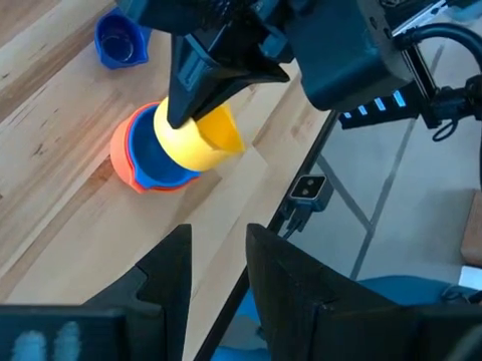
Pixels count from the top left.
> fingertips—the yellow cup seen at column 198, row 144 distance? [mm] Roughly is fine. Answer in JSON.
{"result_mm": 137}
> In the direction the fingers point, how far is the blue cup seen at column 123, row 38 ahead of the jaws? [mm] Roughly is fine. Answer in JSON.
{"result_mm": 273}
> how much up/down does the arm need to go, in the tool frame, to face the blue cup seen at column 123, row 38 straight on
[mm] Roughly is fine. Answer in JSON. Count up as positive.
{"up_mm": 82}
